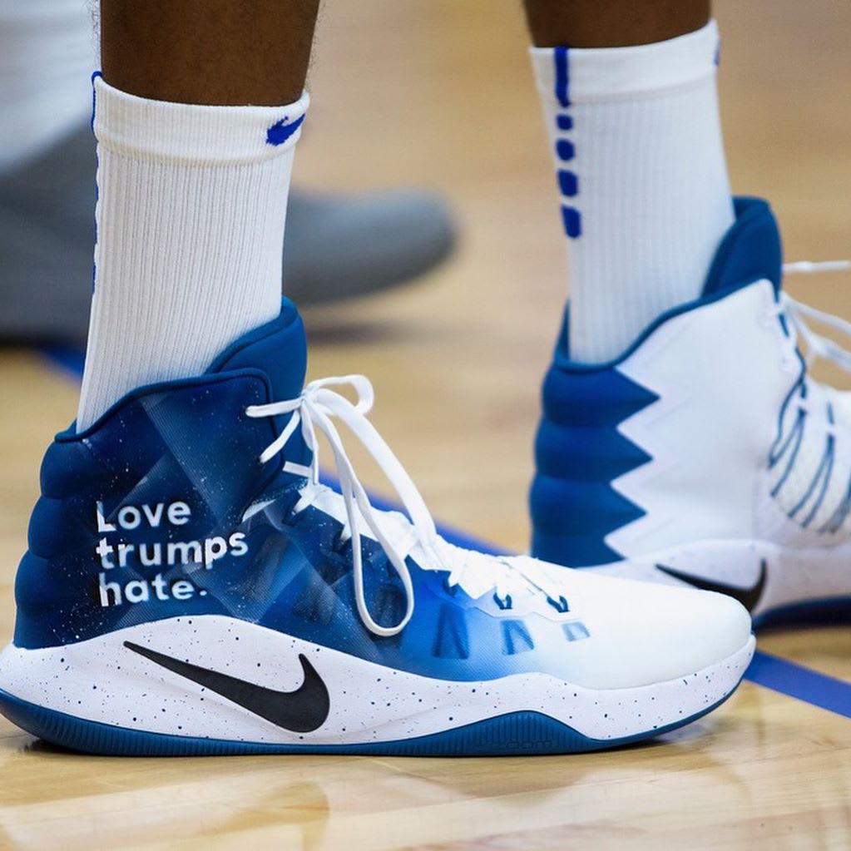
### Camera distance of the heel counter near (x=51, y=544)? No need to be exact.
104 centimeters

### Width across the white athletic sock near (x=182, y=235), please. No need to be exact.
8 centimeters

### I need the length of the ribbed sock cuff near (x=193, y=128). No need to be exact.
9 centimeters

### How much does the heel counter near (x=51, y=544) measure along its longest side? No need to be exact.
9 centimeters

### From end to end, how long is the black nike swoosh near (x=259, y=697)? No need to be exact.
9 centimeters

